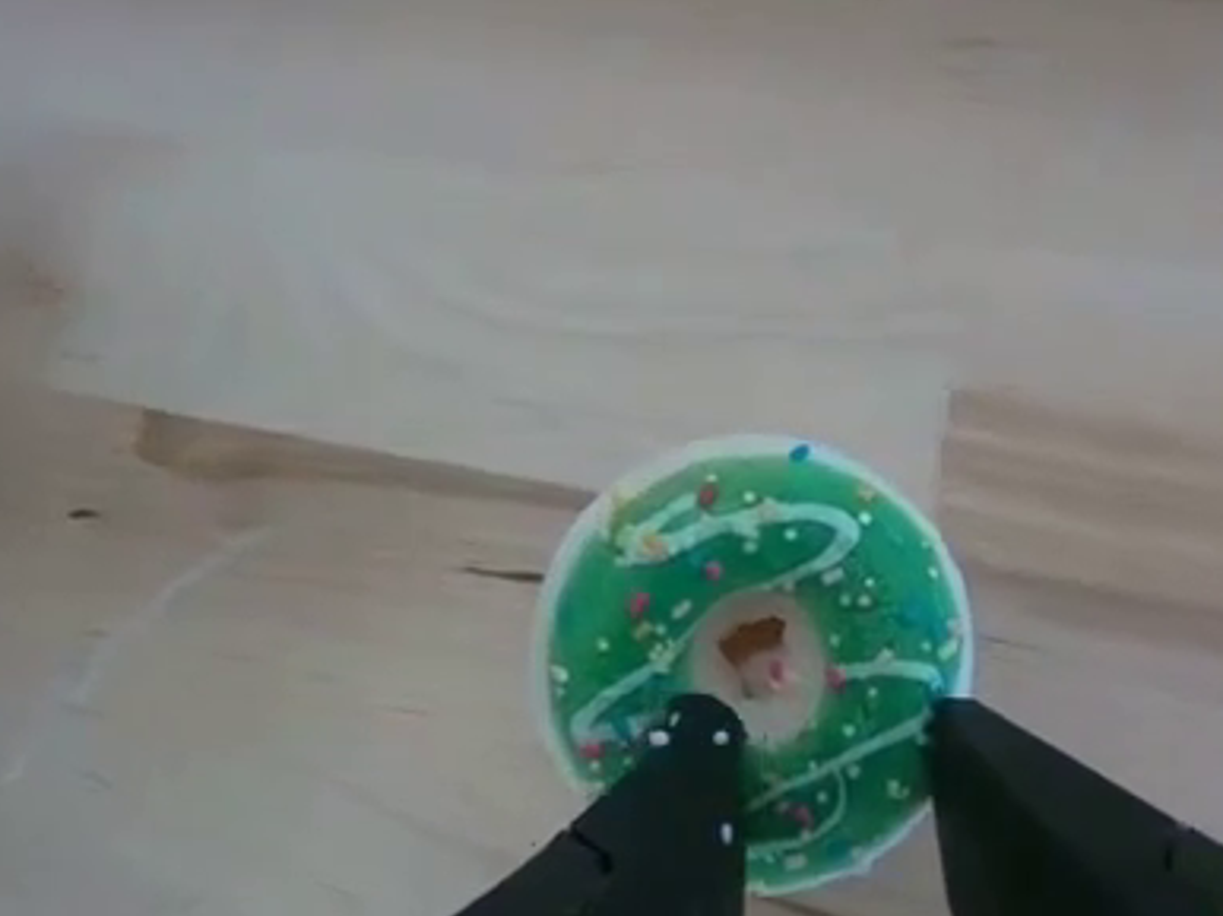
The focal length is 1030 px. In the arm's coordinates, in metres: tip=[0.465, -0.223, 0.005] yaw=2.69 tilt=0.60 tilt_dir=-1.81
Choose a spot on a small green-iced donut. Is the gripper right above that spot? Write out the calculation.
Small green-iced donut: pixel (755, 632)
Going straight down, the gripper lands at: (839, 737)
Gap right in the picture ≈ -0.009 m
Gap up in the picture ≈ 0.011 m
Picture right, in the arm's axes = (cos(yaw), sin(yaw)) = (cos(2.69), sin(2.69)) = (-0.900, 0.436)
Picture up, in the arm's axes = (-sin(yaw), cos(yaw)) = (-0.436, -0.900)
Move = gap right × picture right + gap up × picture up = -0.009 × (-0.900, 0.436) + 0.011 × (-0.436, -0.900) = (0.003, -0.014) m
Goal = tip + move = (0.465, -0.223) + (0.003, -0.014) = (0.468, -0.237) m
Distance to move = √(0.003² + (-0.014)²) = 0.014 m
Lined up (within 0.02 m)? 0.014 < 0.02, so yes
